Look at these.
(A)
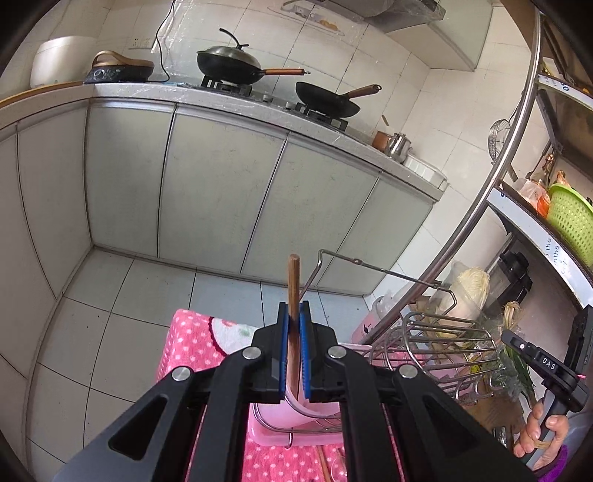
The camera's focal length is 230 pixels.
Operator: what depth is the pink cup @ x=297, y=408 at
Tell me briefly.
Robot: Looks like 14 centimeters.
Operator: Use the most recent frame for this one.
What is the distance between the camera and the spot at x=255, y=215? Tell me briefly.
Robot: 87 centimeters or so.
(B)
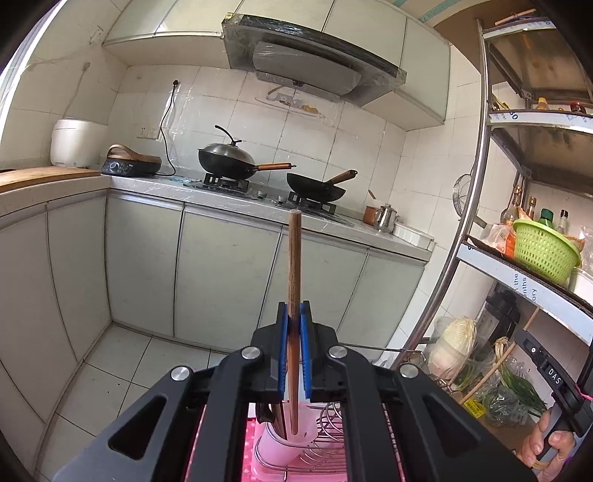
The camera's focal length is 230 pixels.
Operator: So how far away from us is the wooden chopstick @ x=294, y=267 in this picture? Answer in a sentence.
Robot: The depth is 11 centimeters.
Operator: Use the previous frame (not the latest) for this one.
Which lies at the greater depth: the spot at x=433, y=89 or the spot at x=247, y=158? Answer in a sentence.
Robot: The spot at x=433, y=89 is further away.
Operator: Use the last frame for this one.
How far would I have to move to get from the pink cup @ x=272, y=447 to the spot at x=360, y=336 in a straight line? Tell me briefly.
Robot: About 102 centimeters, straight-line.
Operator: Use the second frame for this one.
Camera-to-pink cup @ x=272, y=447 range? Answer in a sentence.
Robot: Its depth is about 21 centimeters.
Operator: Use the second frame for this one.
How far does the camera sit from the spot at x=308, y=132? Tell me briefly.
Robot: Estimated at 129 centimeters.
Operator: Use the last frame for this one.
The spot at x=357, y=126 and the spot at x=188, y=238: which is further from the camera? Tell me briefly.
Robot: The spot at x=357, y=126.
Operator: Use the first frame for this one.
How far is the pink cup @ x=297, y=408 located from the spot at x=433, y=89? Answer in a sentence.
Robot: I get 164 centimeters.
